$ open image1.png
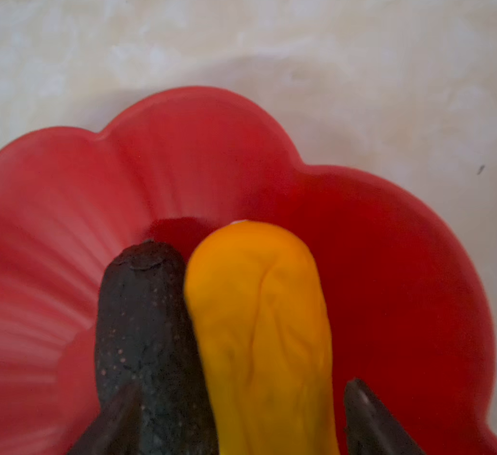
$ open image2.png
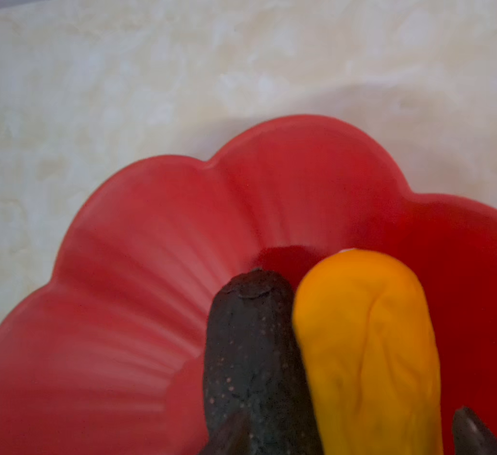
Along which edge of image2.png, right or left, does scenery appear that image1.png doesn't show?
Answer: left
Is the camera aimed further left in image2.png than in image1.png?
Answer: yes
